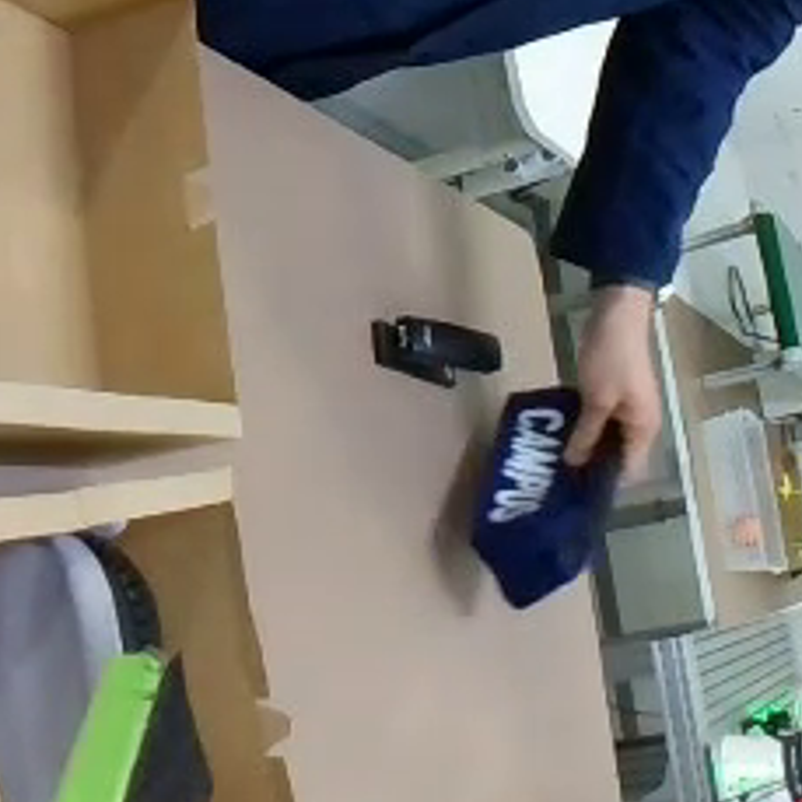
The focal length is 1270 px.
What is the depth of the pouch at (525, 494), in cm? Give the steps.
Physical span ≈ 10.0 cm
Edges: (476, 482), (602, 514)
Span in pixels = √((602 - 476)² + (514 - 482)²) = 130 px
Depth = focal length · physical span / span in pixels = 1270 · 10.0 / 130 = 97.7 cm
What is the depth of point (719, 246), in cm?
227.8
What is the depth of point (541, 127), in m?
1.423
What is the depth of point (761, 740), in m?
2.077
